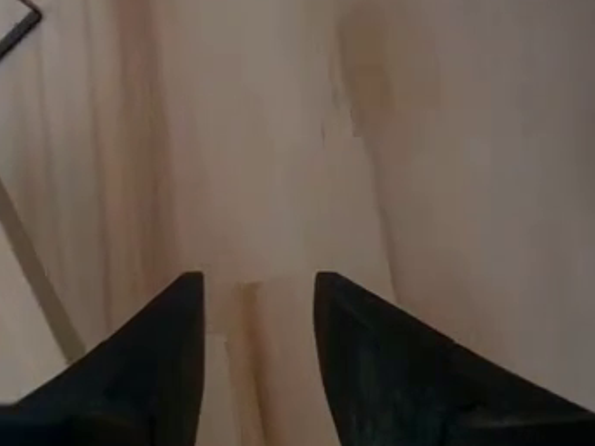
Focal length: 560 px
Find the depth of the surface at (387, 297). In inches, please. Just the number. 11.5
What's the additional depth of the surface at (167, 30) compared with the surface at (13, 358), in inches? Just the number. 6.6
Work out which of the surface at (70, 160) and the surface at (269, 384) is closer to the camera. surface at (269, 384)
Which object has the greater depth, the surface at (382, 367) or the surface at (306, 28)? surface at (306, 28)
